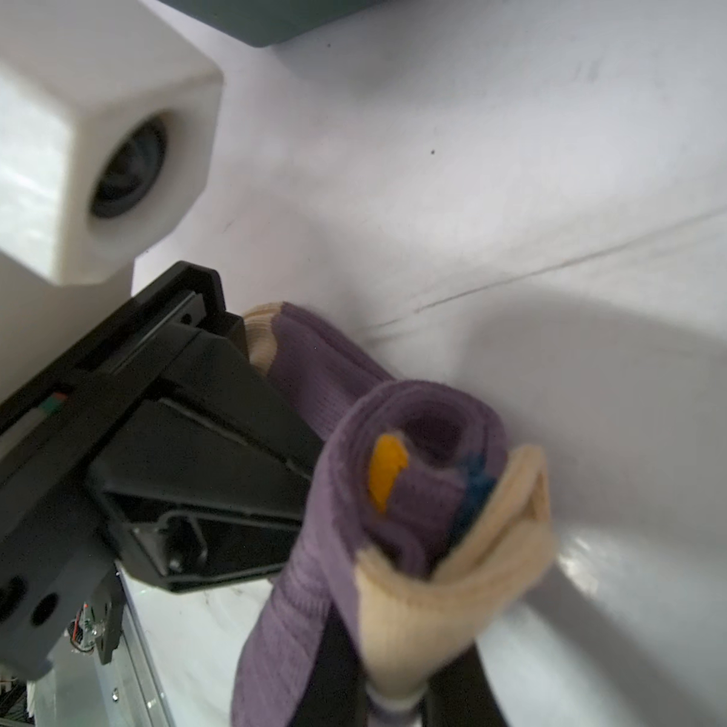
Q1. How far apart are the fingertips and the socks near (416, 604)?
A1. 3.7 centimeters

